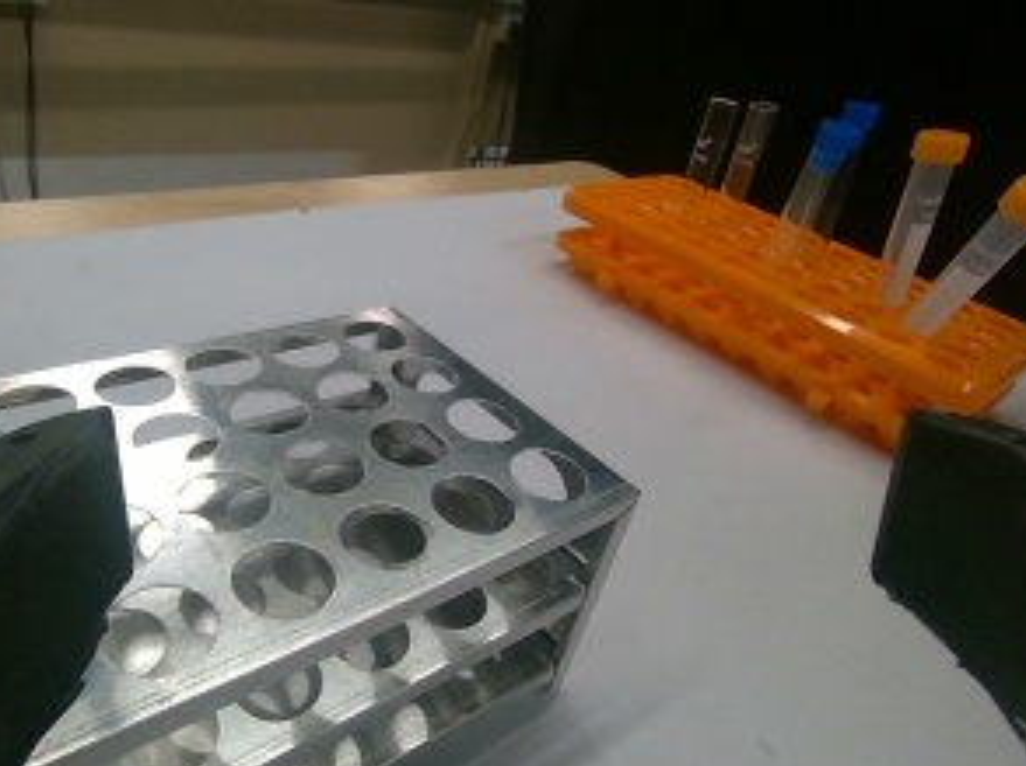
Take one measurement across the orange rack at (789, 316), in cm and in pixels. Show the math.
Actual span ≈ 23.2 cm
Edges: (590, 228), (992, 400)
Apparent span = √((992 − 590)² + (400 − 228)²) = 437 px
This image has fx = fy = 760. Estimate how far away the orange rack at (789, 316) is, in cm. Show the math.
Distance = focal length × actual span ÷ apparent span = 760 × 23.2 ÷ 437 = 40.3 cm
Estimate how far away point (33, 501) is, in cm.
6.9
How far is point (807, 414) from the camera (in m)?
0.378
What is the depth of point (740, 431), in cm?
35.4
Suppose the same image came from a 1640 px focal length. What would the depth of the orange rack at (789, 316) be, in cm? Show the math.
Distance = focal length × actual span ÷ apparent span = 1640 × 23.2 ÷ 437 = 87.1 cm
